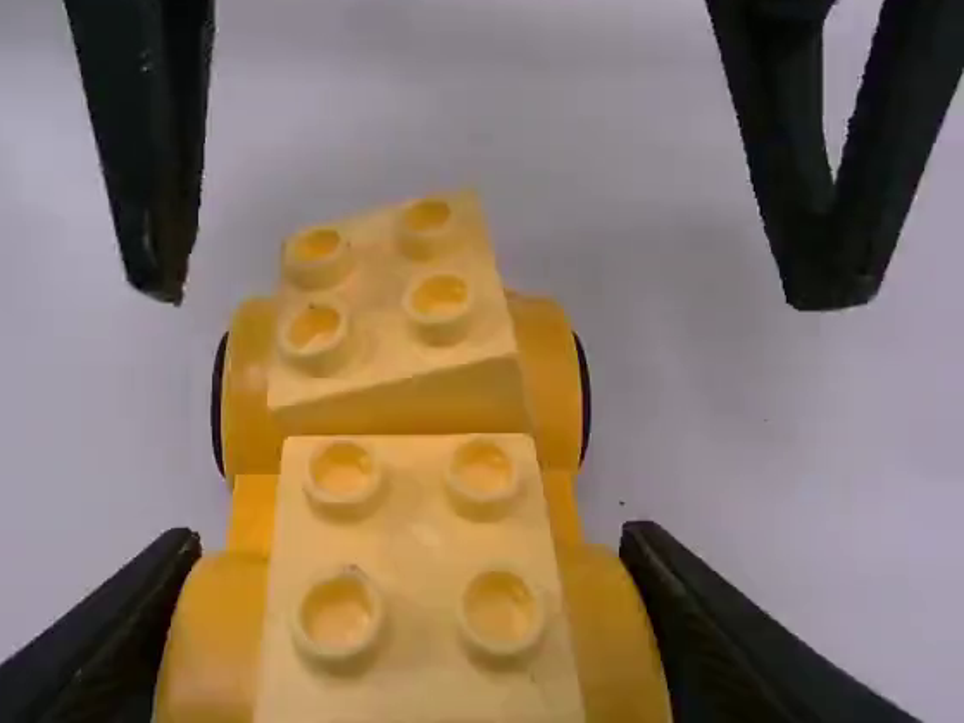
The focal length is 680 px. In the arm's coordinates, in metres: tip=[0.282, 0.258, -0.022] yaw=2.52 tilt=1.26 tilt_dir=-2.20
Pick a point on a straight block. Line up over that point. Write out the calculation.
Straight block: at (413, 558)
Spot straight below the gripper: (419, 564)
Gap right in the picture ≈ -0.001 m
Gap up in the picture ≈ -0.009 m
Picture right, in the arm's axes = (cos(yaw), sin(yaw)) = (cos(2.52), sin(2.52)) = (-0.813, 0.582)
Picture up, in the arm's axes = (-sin(yaw), cos(yaw)) = (-0.582, -0.813)
Move = gap right × picture right + gap up × picture up = -0.001 × (-0.813, 0.582) + (-0.009) × (-0.582, -0.813) = (0.006, 0.007) m
New position = tip + move = (0.282, 0.258) + (0.006, 0.007) = (0.288, 0.265) m
Distance to move = √(0.006² + 0.007²) = 0.009 m
Lined up to begin with (within 0.02 m)? 0.009 < 0.02, so yes
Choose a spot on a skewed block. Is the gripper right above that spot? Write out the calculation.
Skewed block: at (394, 313)
Spot straight below the gripper: (419, 564)
Gap right in the picture ≈ -0.003 m
Gap up in the picture ≈ 0.021 m
Picture right, in the arm's axes = (cos(yaw), sin(yaw)) = (cos(2.52), sin(2.52)) = (-0.813, 0.582)
Picture up, in the arm's axes = (-sin(yaw), cos(yaw)) = (-0.582, -0.813)
Move = gap right × picture right + gap up × picture up = -0.003 × (-0.813, 0.582) + 0.021 × (-0.582, -0.813) = (-0.010, -0.019) m
New position = tip + move = (0.282, 0.258) + (-0.010, -0.019) = (0.272, 0.239) m
Distance to move = √((-0.010)² + (-0.019)²) = 0.021 m
Lined up (within 0.02 m)? 0.021 ≥ 0.02, so no
